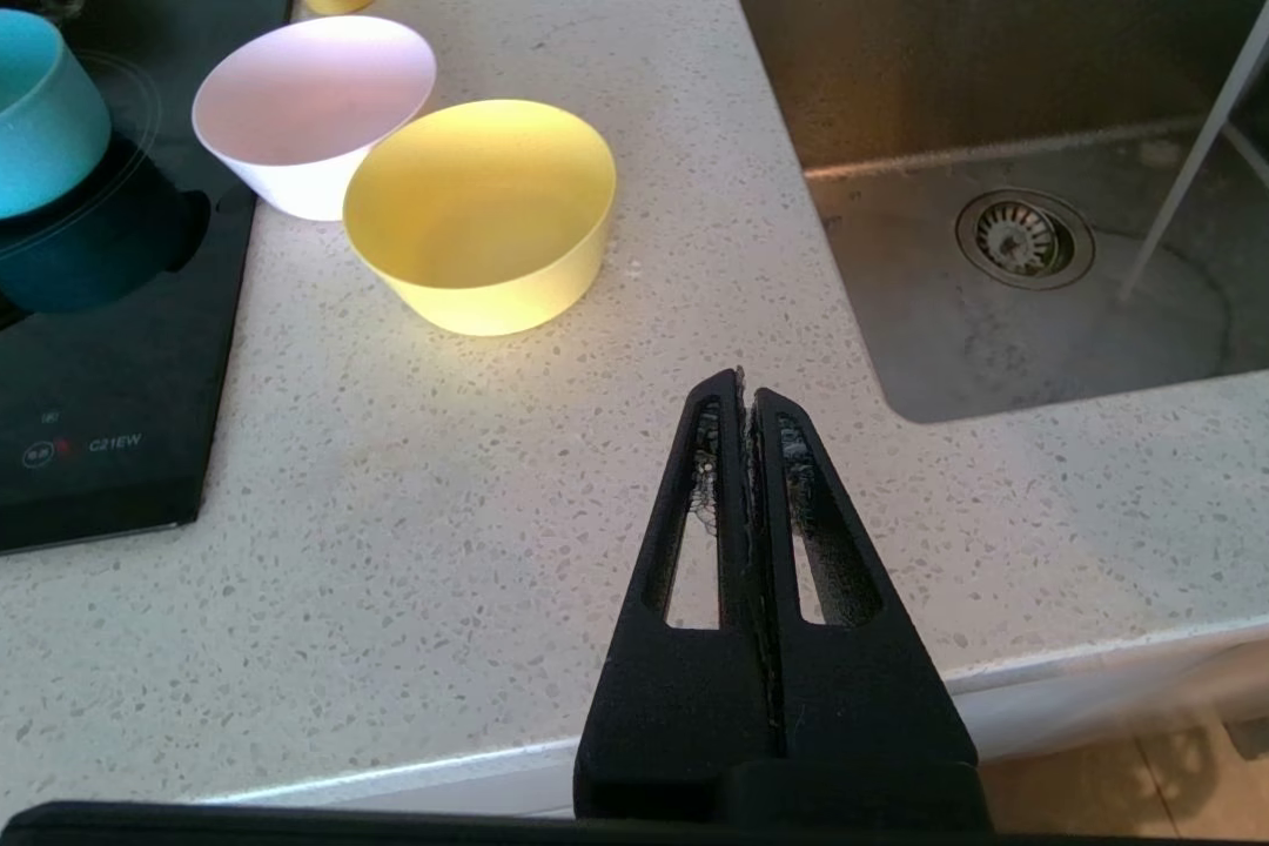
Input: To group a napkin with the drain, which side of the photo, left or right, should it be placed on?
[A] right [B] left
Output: [A]
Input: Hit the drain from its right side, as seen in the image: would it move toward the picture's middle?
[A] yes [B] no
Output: [A]
